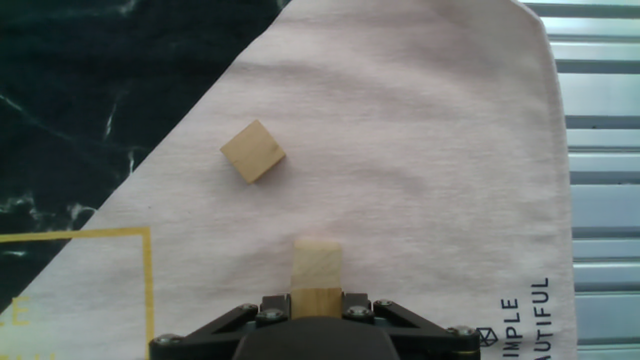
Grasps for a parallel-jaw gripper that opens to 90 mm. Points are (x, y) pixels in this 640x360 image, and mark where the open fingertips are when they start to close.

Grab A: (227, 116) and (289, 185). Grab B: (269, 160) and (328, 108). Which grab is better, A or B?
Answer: A

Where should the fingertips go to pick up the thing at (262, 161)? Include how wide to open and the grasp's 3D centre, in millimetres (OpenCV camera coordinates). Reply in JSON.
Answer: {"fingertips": [[225, 178], [286, 128]], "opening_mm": 53, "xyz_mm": [-45, -15, 302]}

